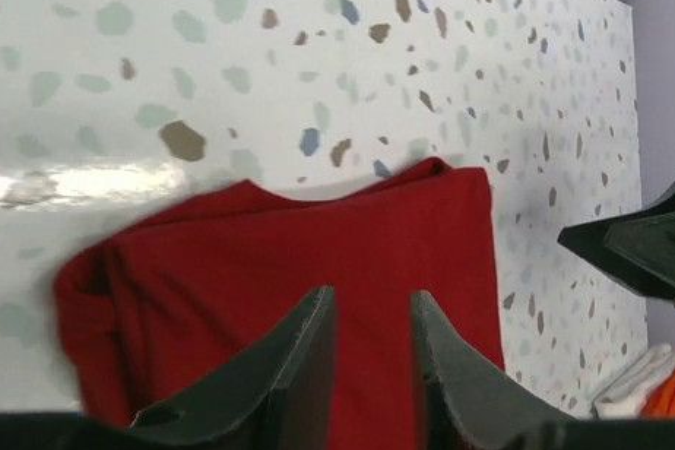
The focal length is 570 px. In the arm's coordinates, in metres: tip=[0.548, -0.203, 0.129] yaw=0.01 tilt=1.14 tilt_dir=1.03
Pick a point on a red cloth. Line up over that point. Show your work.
Red cloth: pixel (174, 294)
Going straight down, the gripper lands at: (165, 275)
Offset right in the image ≈ 0.004 m
Offset up in the image ≈ -0.008 m
Image right, in the arm's axes = (cos(yaw), sin(yaw)) = (cos(0.01), sin(0.01)) = (1.000, 0.010)
Image up, in the arm's axes = (-sin(yaw), cos(yaw)) = (-0.010, 1.000)
Move = offset right * image right + offset up * image up = 0.004 * (1.000, 0.010) + (-0.008) * (-0.010, 1.000) = (0.004, -0.008) m
Goal = tip + move = (0.548, -0.203) + (0.004, -0.008) = (0.552, -0.211) m
Distance to move = sqrt(0.004^2 + (-0.008)^2) = 0.009 m
Lined up already (within 0.02 m)? 0.009 < 0.02, so yes
